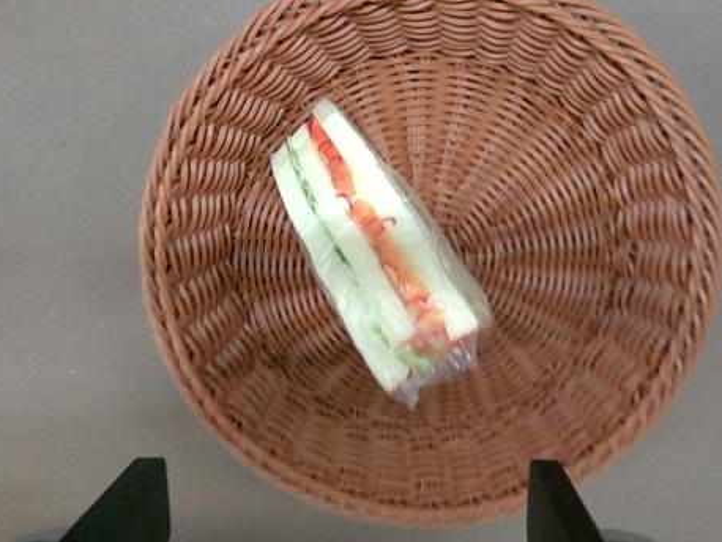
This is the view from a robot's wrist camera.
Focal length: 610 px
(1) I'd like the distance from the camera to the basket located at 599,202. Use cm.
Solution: It's about 33.9 centimeters away.
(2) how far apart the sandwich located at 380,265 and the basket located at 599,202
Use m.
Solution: 0.151 meters
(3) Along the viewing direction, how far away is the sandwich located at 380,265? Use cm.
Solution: 25.4 centimeters from the camera.
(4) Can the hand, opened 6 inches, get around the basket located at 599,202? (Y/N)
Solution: N
